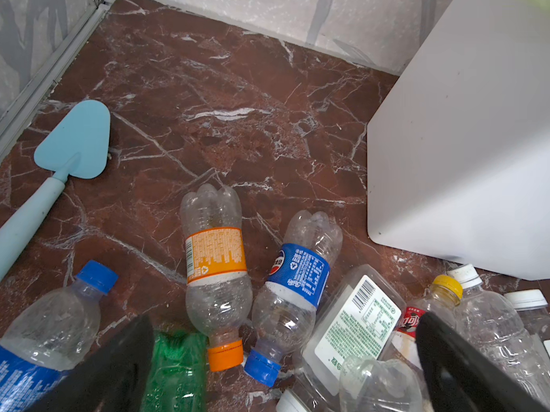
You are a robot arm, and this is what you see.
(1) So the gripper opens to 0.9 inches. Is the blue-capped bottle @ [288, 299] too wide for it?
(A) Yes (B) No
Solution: A
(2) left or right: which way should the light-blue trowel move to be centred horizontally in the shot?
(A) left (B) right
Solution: B
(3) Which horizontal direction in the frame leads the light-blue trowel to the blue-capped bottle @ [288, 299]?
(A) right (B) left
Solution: A
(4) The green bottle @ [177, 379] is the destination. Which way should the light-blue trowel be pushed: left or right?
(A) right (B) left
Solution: A
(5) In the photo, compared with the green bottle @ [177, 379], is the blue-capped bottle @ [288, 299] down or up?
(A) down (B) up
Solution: B
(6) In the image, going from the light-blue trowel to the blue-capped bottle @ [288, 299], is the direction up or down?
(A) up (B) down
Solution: B
